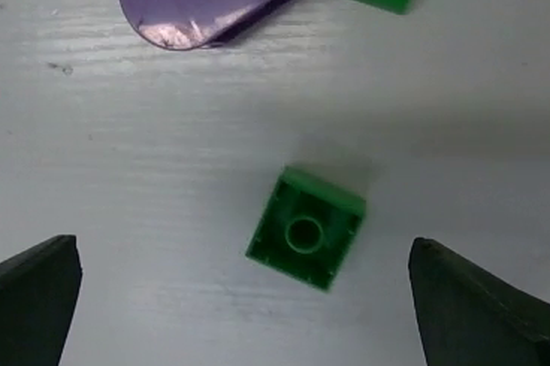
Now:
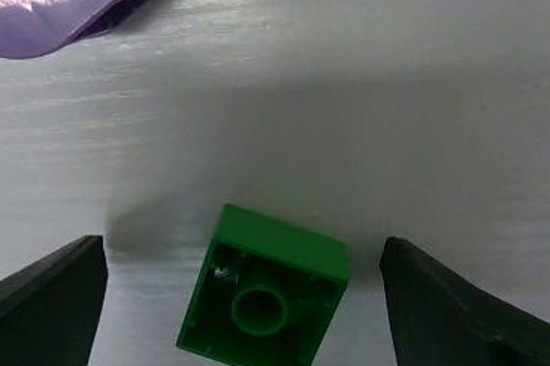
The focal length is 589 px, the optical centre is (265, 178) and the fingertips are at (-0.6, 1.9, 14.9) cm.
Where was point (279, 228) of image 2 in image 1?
[322, 182]
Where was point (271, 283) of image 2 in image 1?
[313, 215]
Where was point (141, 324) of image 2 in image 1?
[219, 241]
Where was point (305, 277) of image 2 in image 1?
[336, 210]
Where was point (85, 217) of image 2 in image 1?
[188, 170]
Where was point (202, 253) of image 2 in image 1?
[266, 198]
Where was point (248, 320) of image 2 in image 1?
[296, 241]
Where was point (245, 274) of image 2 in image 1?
[297, 209]
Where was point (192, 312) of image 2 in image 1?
[258, 232]
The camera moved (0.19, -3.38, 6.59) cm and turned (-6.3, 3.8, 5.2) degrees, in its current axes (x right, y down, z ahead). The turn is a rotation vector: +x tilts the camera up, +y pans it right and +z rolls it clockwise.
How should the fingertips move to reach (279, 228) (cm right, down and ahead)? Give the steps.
Match in image 1: (322, 182)
Lens distortion: small
With the camera's turn undone = (322, 182) rotated by (6.3, -3.8, -5.2) degrees = (280, 114)
Parallax in y = 114 - 228 = -114 px
Pixels from centre = 114 - 178 = -64 px
Depth = (focal length * move down - pixels from centre * move ahead) / parallax = (589 * (-3.38) - (-64) * 6.59) / (-114) = (-1990.82 - (-421.76)) / (-114) = -1569.06 / (-114) = 13.8 cm
Right of the camera = (x - centre x) * depth / focal length = (279 - 265) * 13.8 / 589 = 0.3 cm
Down from the camera = (y - centre y) * depth / focal length = (228 - 178) * 13.8 / 589 = 1.2 cm
From the fingertips = (right, down, depth) - fingertips = (0.3, 1.2, 13.8) - (-0.6, 1.9, 14.9) = (0.9, -0.7, -1.1) cm
Between the fingers? maybe
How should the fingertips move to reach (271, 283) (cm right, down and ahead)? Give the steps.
Match in image 1: (313, 215)
Lens distortion: small
With the camera's turn undone = (313, 215) rotated by (6.3, -3.8, -5.2) degrees = (274, 147)
Parallax in y = 147 - 283 = -136 px
Pixels from centre = 147 - 178 = -31 px
Depth = (focal length * move down - pixels from centre * move ahead) / parallax = (589 * (-3.38) - (-31) * 6.59) / (-136) = (-1990.82 - (-204.29)) / (-136) = -1786.53 / (-136) = 13.1 cm
Right of the camera = (x - centre x) * depth / focal length = (271 - 265) * 13.1 / 589 = 0.1 cm
Down from the camera = (y - centre y) * depth / focal length = (283 - 178) * 13.1 / 589 = 2.3 cm
From the fingertips = (right, down, depth) - fingertips = (0.1, 2.3, 13.1) - (-0.6, 1.9, 14.9) = (0.7, 0.4, -1.8) cm
Between the fingers? maybe
